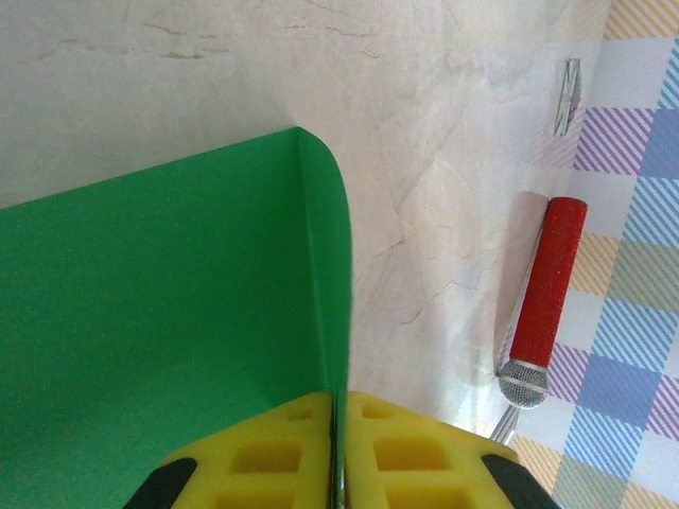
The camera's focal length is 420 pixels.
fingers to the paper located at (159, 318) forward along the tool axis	1.1 cm
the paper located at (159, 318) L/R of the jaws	left
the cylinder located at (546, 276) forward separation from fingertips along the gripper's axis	32.3 cm
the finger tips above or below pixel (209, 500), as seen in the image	above
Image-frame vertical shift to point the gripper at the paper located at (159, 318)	up
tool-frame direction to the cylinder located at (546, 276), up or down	down
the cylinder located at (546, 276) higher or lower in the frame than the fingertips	higher
